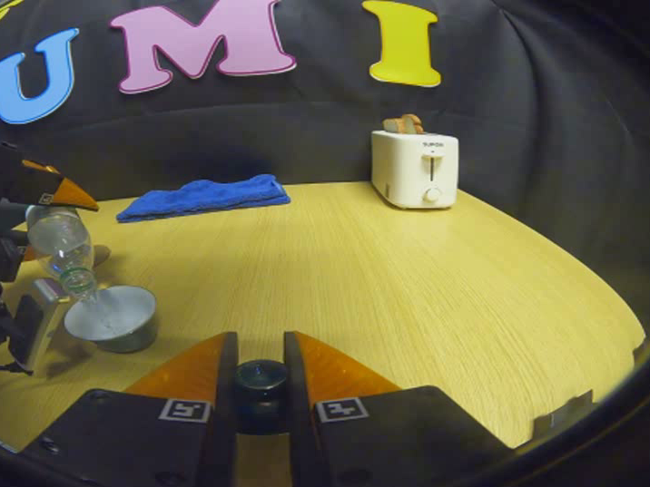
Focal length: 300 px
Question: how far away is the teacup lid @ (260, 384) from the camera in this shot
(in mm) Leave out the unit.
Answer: 97

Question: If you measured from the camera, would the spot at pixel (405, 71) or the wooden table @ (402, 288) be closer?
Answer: wooden table @ (402, 288)

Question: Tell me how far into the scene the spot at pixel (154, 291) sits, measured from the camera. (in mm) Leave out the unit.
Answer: 295

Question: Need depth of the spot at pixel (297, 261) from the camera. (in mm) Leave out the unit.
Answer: 368

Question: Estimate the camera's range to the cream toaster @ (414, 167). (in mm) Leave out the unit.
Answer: 491

